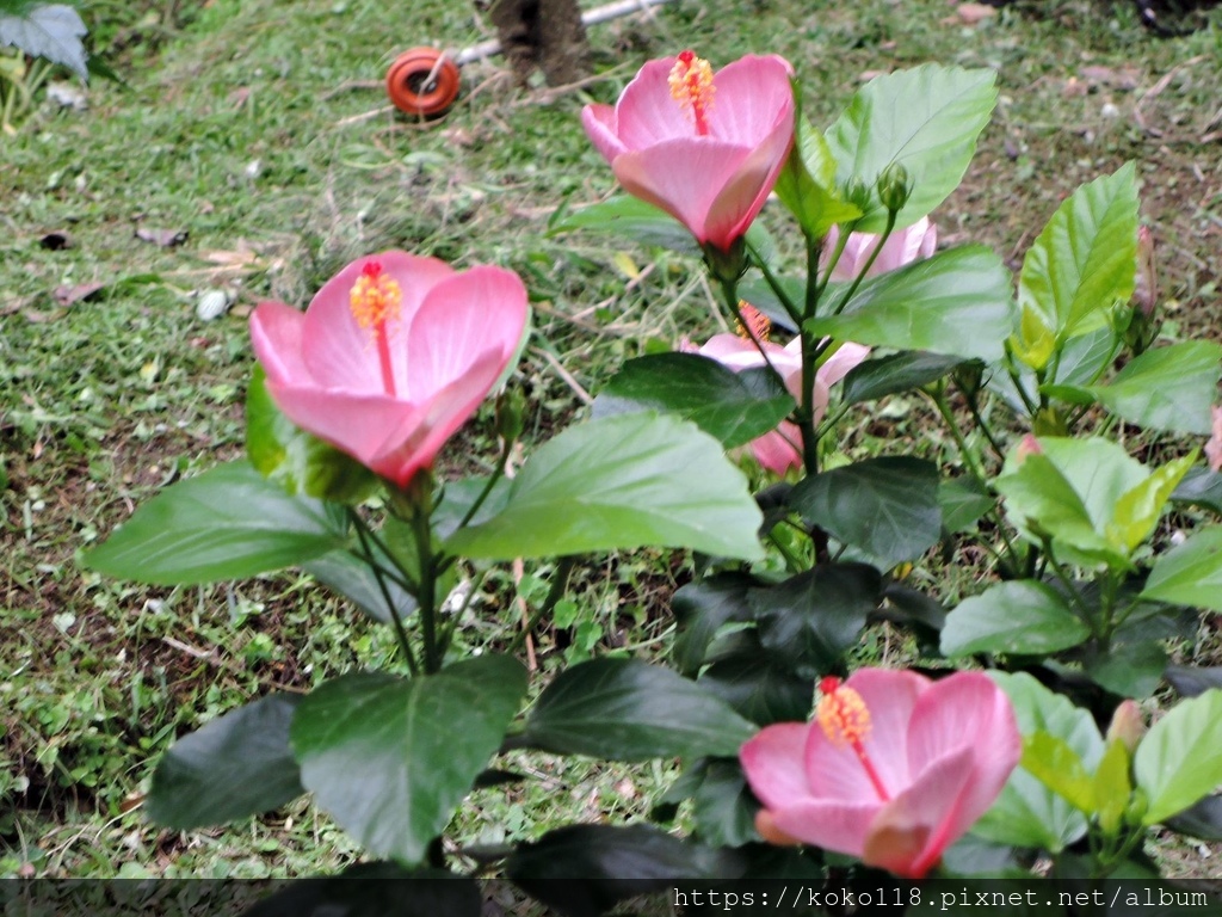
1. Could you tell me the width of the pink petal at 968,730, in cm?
Around 4 cm.
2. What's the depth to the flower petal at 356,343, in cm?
Around 55 cm.
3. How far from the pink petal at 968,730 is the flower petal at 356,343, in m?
Around 0.21 m.
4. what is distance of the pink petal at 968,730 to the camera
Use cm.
Around 51 cm.
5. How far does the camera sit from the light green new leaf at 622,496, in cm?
Around 52 cm.
